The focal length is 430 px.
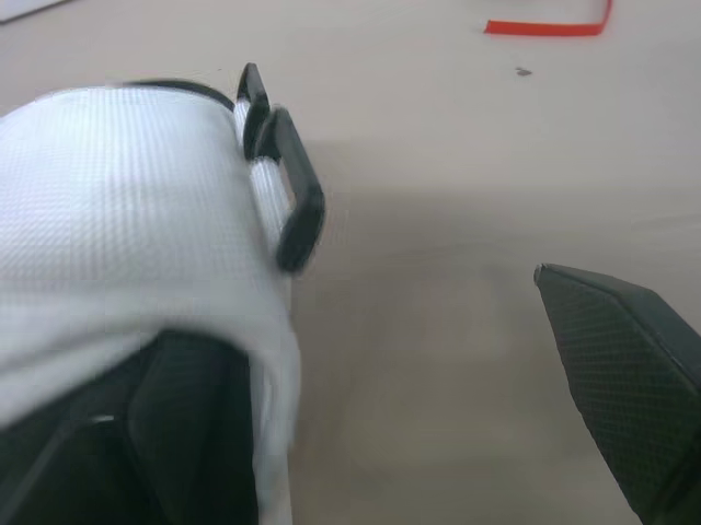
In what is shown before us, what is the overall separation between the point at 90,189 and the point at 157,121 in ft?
0.087

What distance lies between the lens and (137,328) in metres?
0.060

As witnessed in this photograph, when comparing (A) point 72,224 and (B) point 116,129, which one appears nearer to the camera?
(A) point 72,224

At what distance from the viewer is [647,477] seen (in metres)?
0.063

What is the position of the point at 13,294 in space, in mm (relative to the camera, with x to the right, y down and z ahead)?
(-47, 4, 58)

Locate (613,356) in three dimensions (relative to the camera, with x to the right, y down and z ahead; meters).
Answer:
(0.043, 0.015, 0.069)

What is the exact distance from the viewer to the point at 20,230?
0.062m

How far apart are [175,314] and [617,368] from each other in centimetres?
6.9

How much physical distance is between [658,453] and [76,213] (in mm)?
93

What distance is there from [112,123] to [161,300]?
47mm

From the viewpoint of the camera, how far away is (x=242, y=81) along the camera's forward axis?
0.115 m

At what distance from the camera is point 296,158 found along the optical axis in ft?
0.264

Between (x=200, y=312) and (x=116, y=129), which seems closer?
(x=200, y=312)

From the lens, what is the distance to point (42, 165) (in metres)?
0.075

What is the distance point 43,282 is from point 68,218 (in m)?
0.011

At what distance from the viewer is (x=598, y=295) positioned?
0.241ft

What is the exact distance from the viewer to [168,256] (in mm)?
64

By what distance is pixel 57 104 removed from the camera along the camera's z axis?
9.0 cm

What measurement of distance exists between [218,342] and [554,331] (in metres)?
0.069

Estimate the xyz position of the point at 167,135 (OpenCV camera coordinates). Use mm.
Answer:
(-38, -26, 86)
